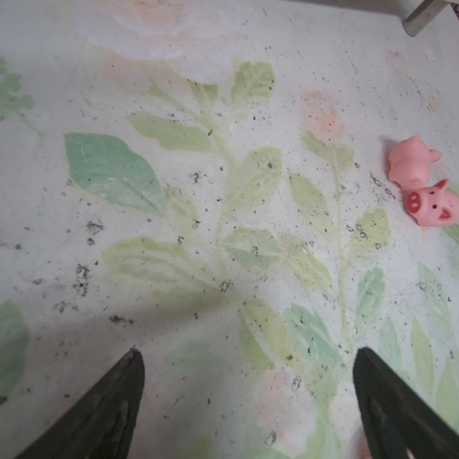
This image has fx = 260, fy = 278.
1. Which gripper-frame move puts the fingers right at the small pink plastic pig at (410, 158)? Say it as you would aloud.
Right five inches, up one inch, forward six inches.
